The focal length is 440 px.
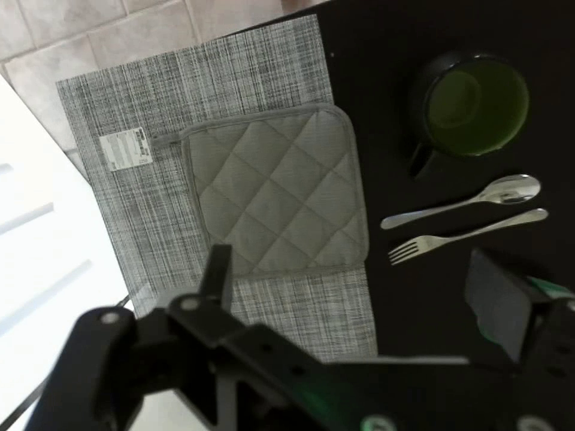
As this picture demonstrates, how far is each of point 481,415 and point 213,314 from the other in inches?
2.44

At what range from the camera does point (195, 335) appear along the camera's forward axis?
0.10 meters

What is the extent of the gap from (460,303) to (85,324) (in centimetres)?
53.4

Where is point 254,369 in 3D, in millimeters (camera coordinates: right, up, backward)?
(-6, -30, -84)

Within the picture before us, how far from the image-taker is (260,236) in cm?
56.0

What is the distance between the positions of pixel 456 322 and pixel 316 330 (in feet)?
0.58

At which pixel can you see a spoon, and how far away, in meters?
(502, 190), 0.498 meters

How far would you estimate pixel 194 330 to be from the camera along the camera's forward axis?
0.338 ft

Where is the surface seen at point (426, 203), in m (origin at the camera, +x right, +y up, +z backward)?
(0.162, 0.014, -0.522)

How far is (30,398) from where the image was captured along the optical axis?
0.82 metres

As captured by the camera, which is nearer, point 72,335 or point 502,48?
point 72,335

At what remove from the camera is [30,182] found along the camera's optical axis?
113.8 centimetres

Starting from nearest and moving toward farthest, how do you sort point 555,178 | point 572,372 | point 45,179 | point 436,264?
1. point 572,372
2. point 555,178
3. point 436,264
4. point 45,179

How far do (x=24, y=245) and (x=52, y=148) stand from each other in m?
0.40

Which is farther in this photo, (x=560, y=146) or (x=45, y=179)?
(x=45, y=179)

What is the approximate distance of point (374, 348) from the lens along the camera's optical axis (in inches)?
23.29

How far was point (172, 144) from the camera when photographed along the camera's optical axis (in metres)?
0.53

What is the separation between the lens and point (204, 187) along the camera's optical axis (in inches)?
21.20
